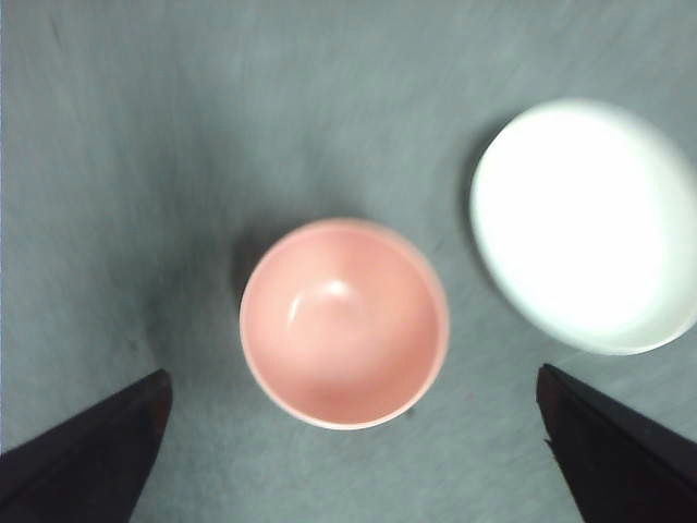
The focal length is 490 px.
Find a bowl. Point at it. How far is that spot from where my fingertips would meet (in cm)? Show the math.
Where the fingertips would meet: pixel (360, 380), depth ≈ 12.3 cm
Bowl: pixel (344, 323), depth ≈ 34.3 cm
Ahead = object depth - fingertip depth = 34.3 - 12.3 = 22.0 cm
Right of the fingertips ≈ -0.9 cm
Down from the fingertips ≈ 1.3 cm
Total distance = √(ahead² + right² + down²) = √(22.0² + (-0.9)² + 1.3²) = 22.1 cm
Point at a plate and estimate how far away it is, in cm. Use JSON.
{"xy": [588, 223], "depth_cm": 40.1}
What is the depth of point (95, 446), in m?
0.09
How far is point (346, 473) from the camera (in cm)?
31.7
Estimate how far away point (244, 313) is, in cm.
27.8
